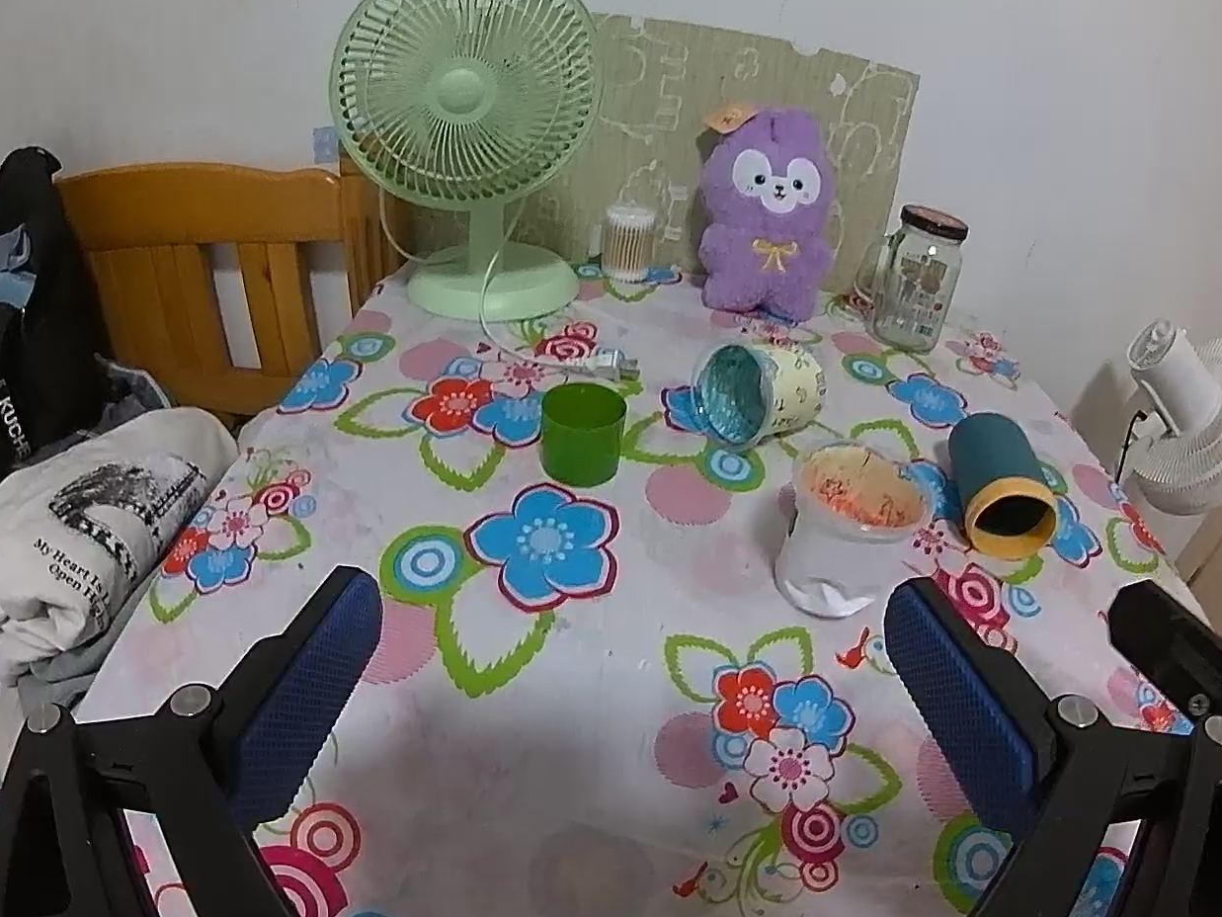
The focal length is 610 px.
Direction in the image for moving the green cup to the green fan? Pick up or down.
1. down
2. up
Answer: 2
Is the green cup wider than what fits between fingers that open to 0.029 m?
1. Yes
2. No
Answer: 1
